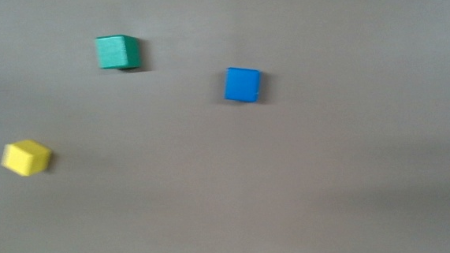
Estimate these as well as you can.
1. Quick check: width of the blue cube? No need to be exact.
Around 59 mm.
2. depth of the blue cube
No need to be exact.
Around 480 mm.
